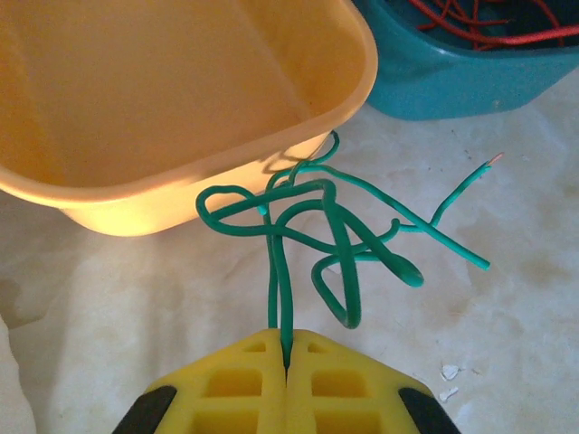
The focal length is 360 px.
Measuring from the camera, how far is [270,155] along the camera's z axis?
5.13 inches

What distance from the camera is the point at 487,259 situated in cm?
19.6

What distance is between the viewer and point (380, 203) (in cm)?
19.9

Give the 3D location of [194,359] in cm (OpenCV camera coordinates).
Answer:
(-3.8, 6.1, 15.4)

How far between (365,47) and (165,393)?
14.9 centimetres

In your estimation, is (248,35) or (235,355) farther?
(248,35)

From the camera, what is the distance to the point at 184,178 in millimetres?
117

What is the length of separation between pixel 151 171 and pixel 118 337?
0.081 meters

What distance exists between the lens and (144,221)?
0.477 feet

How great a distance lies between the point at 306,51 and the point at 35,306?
0.182 m

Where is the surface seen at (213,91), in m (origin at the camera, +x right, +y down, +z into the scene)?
(-0.041, -0.075, 0.208)

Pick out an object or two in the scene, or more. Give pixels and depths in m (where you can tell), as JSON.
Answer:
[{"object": "orange tub", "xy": [181, 99], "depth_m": 0.202}, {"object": "green cable", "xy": [335, 225]}]

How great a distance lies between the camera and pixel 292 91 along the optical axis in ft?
0.698

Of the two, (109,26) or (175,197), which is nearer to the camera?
(175,197)

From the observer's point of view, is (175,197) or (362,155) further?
(362,155)

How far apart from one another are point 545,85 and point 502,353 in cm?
16.3

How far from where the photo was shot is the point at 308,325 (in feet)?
0.549

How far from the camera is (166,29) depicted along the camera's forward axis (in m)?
0.221
